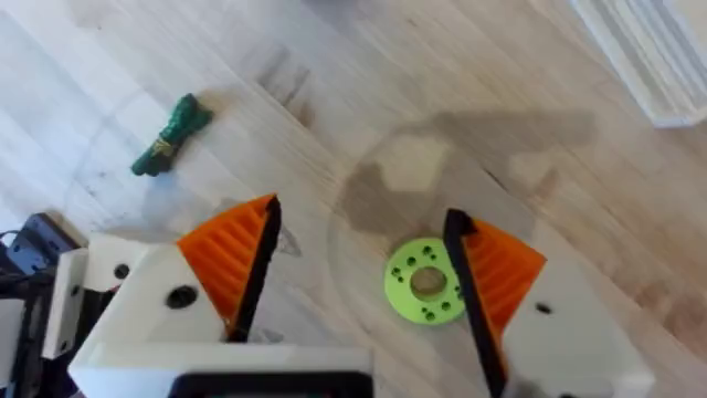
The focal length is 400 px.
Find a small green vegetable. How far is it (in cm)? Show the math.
Position in the image: (171, 135)
Endpoints: (142, 175), (201, 103)
Size in the image = √((201 − 142)² + (175 − 103)²) = 93 px
Physical size ≈ 9.9 cm
Distance from the camera = focal length × physical size / size in the image = 400 × 9.9 / 93 = 42.6 cm
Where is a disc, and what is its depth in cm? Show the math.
Position in the image: (425, 281)
Endpoints: (405, 244), (436, 324)
Size in the image = √((436 − 405)² + (324 − 244)²) = 86 px
Physical size ≈ 8.7 cm
Distance from the camera = focal length × physical size / size in the image = 400 × 8.7 / 86 = 40.5 cm
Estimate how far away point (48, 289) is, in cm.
26.7
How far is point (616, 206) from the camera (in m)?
0.385
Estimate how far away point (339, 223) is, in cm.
42.8
